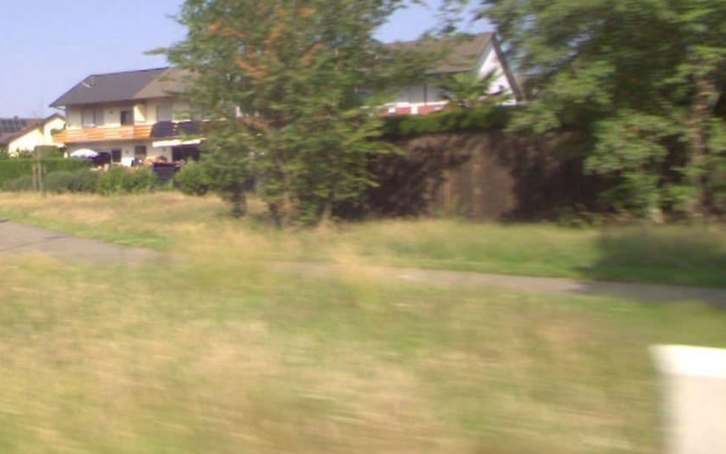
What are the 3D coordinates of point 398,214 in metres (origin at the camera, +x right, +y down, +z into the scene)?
(0.87, -0.32, 23.39)

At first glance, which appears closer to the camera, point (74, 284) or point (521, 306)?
point (521, 306)

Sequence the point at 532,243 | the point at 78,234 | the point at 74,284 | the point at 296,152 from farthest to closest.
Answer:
the point at 78,234
the point at 296,152
the point at 532,243
the point at 74,284

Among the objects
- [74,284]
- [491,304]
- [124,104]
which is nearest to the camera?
[491,304]

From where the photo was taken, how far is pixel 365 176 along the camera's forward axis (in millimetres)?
23629

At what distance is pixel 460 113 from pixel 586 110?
4.73 meters

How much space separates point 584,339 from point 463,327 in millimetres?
1058

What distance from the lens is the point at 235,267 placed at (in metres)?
9.75

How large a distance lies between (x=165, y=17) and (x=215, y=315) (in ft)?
118

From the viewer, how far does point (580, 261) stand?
13841 millimetres

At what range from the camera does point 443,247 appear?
15.5m

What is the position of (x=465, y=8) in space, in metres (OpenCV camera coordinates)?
(2.16, -4.61, 19.12)

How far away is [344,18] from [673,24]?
6.47 metres

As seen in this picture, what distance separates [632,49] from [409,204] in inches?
322

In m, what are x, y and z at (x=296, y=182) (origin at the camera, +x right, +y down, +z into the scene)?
(-1.53, -0.97, 19.27)

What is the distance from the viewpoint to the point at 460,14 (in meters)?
19.1

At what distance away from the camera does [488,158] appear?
22334mm

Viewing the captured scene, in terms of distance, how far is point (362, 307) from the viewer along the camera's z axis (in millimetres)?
7759

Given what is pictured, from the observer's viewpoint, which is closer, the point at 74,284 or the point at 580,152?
the point at 74,284

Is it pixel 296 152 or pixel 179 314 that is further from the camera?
pixel 296 152

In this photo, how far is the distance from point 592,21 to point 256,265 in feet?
32.5

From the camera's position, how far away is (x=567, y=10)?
15.6 m

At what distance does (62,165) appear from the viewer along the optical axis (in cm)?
5332
